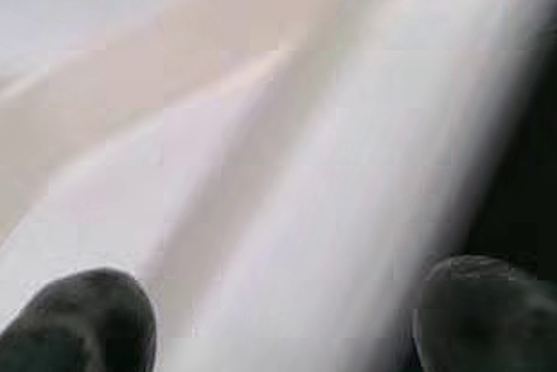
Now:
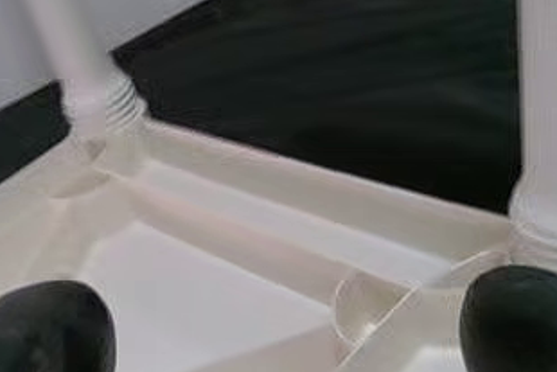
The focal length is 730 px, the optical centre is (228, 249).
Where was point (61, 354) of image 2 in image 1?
on the gripper
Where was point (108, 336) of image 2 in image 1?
on the gripper
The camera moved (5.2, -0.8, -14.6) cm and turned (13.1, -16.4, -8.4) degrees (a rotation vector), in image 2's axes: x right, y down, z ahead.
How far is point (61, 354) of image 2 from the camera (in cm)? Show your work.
In image 1: it moves with the camera, so can't triangulate
Estimated depth ≈ 8.2 cm
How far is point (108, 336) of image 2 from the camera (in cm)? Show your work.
In image 1: it moves with the camera, so can't triangulate
Estimated depth ≈ 10.1 cm
